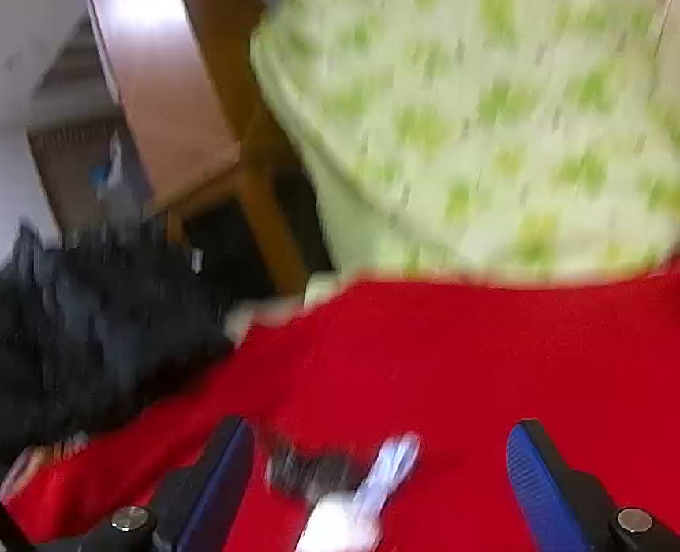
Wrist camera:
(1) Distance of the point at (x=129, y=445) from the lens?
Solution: That's 69.5 cm.
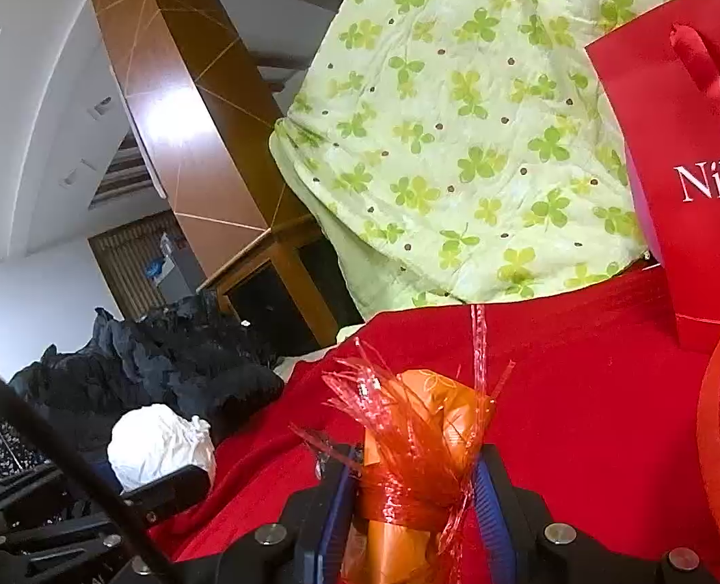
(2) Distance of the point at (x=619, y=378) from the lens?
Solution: That's 38.3 cm.
